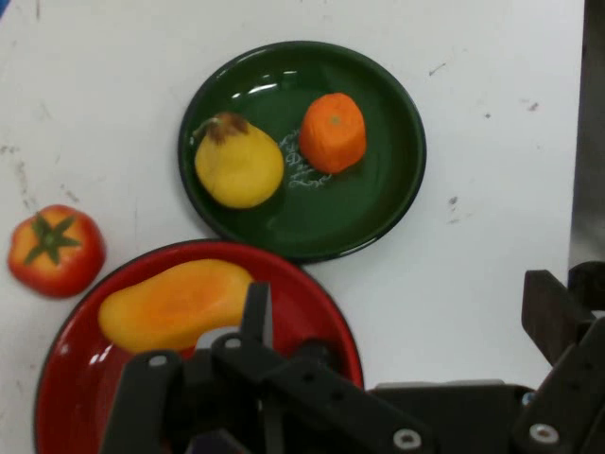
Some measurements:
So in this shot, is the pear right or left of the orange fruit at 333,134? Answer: left
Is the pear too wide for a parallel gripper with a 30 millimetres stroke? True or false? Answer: True.
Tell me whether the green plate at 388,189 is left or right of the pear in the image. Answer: right
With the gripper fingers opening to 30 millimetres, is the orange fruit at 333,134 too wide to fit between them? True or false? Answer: True.
